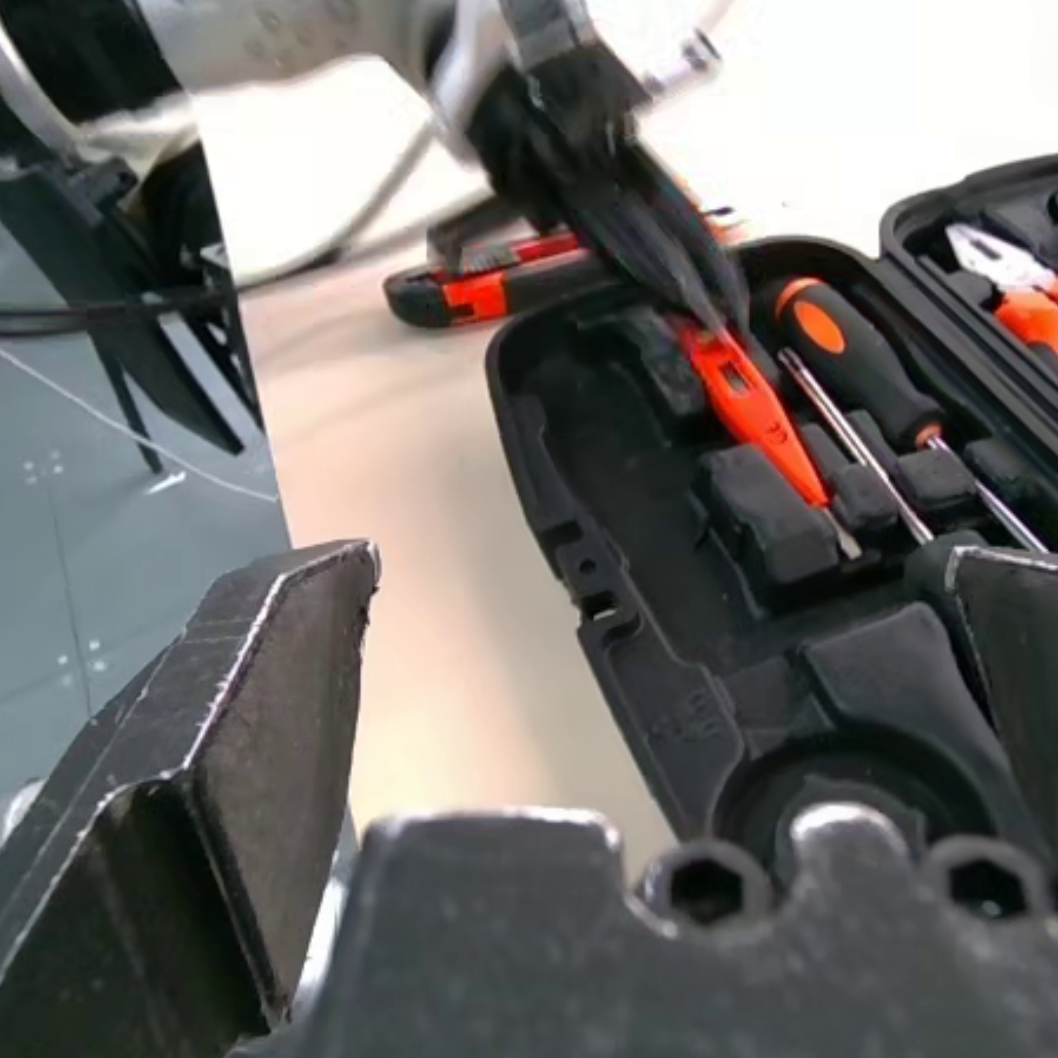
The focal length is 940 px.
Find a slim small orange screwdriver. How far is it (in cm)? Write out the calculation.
Location: (738, 401)
Edge pixels: (728, 432), (781, 401)
Size in pixels = sqrt((781 - 728)^2 + (432 - 401)^2) = 61 px
Real size ≈ 1.9 cm
Depth = focal length * real size / size in pixels = 940 * 1.9 / 61 = 29.3 cm
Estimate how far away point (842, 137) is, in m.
0.447
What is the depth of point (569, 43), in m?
0.250
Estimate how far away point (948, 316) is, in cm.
29.9
